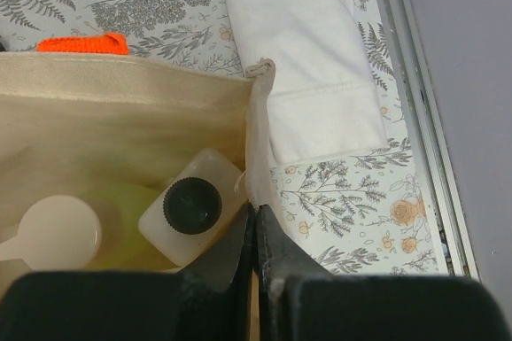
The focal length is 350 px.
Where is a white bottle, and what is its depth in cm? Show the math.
Position in the image: (189, 206)
Opposite edges: (157, 249), (234, 165)
Span in pixels = sqrt((234 - 157)^2 + (249 - 165)^2) = 114 px
Physical span ≈ 7.4 cm
Depth = focal length * physical span / span in pixels = 350 * 7.4 / 114 = 22.7 cm
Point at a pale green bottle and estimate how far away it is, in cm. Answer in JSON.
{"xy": [60, 233], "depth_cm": 20.2}
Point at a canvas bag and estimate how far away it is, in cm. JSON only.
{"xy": [104, 118], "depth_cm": 20.1}
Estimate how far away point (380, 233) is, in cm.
40.4
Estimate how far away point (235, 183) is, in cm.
23.1
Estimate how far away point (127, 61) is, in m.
0.155
